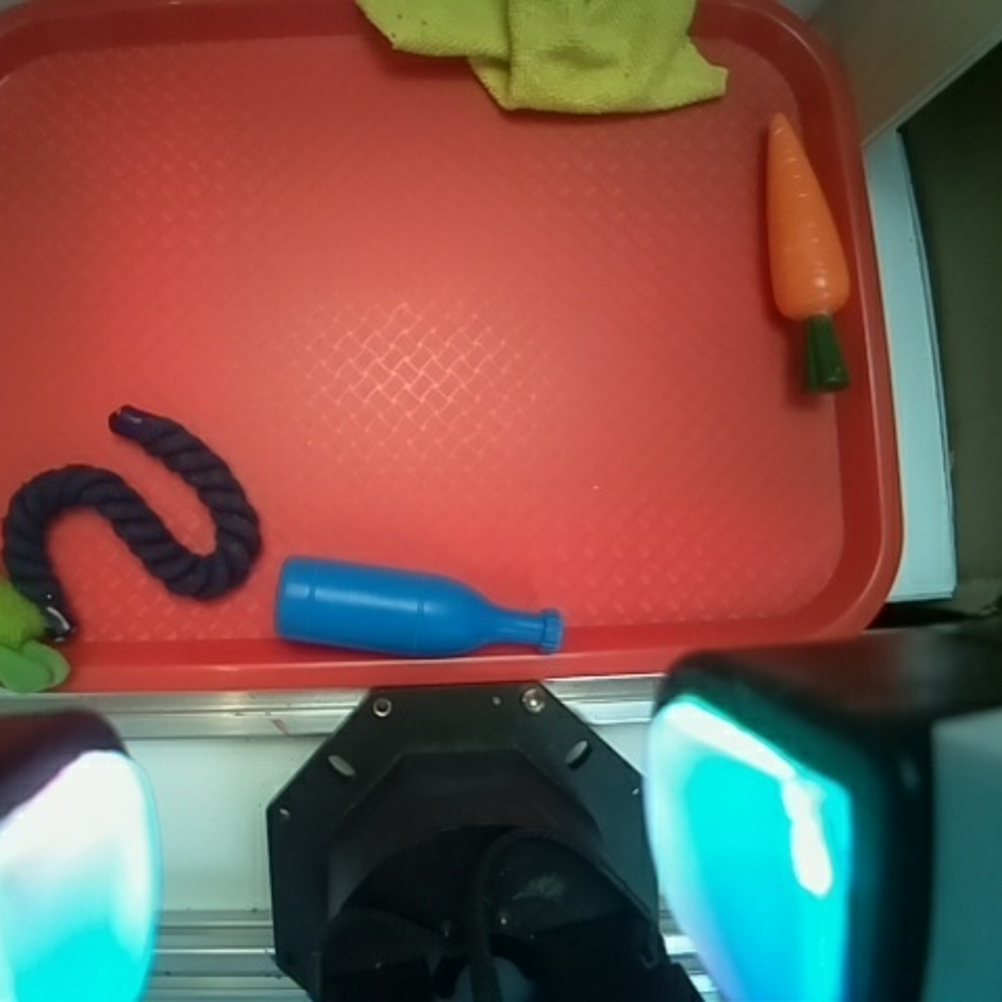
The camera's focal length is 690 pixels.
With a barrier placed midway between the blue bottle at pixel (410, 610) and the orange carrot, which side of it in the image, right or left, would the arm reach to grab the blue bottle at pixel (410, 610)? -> Left.
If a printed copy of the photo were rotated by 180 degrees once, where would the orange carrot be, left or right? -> Left.
